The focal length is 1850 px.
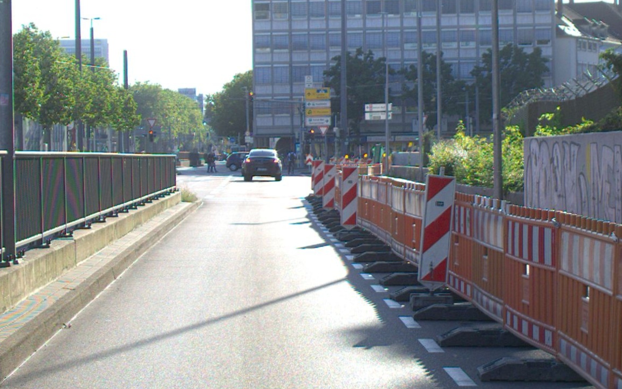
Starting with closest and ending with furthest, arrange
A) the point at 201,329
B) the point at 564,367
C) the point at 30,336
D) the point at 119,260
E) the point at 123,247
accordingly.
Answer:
the point at 564,367, the point at 30,336, the point at 201,329, the point at 119,260, the point at 123,247

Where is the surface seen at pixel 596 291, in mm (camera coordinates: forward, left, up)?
(11507, -1770, -594)

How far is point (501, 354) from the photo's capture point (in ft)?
45.7

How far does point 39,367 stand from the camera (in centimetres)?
1279

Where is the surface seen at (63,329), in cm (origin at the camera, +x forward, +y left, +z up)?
(1485, 199, -108)

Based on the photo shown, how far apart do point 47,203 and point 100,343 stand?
4790 mm

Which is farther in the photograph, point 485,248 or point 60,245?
point 60,245

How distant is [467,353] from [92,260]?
341 inches

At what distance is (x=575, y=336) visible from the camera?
40.3 feet

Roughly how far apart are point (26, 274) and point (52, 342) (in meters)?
1.80

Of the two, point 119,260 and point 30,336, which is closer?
point 30,336

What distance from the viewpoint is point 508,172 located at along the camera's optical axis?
37.7 metres

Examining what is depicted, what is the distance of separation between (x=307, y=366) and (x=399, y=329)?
114 inches

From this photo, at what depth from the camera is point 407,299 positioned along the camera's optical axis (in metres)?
18.7

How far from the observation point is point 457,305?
56.9 ft

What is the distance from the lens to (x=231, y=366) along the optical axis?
13.0 meters

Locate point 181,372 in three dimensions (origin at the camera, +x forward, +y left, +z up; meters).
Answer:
(12.63, 0.88, -1.21)

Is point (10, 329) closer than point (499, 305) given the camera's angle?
Yes

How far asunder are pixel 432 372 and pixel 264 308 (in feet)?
16.8

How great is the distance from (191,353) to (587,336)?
3289 mm

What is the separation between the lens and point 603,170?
25929 millimetres

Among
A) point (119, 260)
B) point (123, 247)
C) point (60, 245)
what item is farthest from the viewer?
point (123, 247)

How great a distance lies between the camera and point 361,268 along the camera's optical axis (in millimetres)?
23620
